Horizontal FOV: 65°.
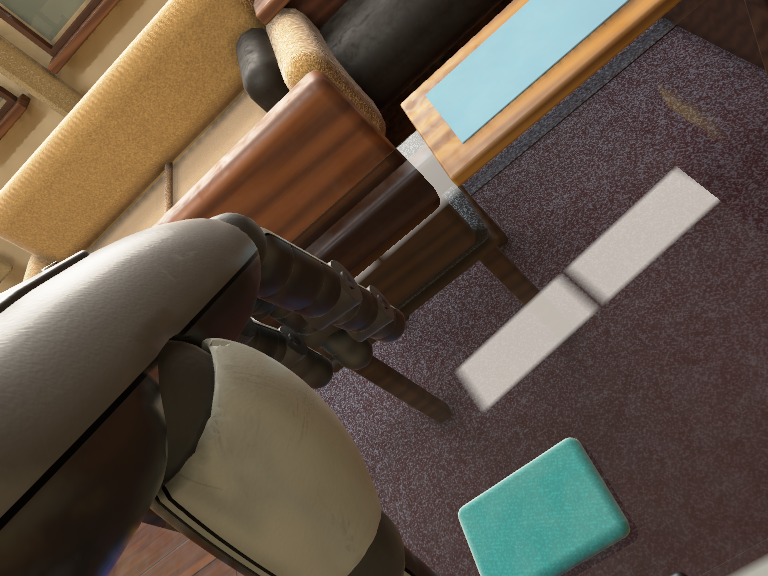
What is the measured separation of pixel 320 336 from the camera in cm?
18.1

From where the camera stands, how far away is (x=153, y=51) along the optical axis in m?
2.154

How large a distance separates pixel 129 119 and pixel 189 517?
248.6 cm

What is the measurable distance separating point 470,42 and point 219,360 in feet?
3.015

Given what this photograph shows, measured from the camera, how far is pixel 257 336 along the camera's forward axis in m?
0.167

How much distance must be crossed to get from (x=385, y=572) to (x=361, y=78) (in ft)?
6.778

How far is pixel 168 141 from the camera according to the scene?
236.9 centimetres

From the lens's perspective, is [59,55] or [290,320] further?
[59,55]

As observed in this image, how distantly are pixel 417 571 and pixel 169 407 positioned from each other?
0.050 meters

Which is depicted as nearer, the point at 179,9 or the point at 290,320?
the point at 290,320

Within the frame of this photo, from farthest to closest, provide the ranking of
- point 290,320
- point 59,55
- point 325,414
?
1. point 59,55
2. point 290,320
3. point 325,414

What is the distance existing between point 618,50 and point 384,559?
75.8 cm

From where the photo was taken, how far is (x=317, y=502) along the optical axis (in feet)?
0.260

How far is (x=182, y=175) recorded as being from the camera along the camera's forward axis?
2350mm

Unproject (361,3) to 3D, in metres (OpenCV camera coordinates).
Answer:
(-0.078, -0.982, 2.066)

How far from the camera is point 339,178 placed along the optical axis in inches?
37.23

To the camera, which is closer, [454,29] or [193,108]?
[454,29]

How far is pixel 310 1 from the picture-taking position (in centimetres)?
213.0

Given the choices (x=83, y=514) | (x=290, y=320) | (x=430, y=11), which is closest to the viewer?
(x=83, y=514)

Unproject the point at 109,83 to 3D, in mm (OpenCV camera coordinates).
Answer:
(-1011, -753, 2206)

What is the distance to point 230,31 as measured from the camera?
2171 millimetres

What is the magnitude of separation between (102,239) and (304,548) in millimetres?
2796

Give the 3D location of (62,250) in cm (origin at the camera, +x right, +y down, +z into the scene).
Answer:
(-136.9, -16.0, 254.9)
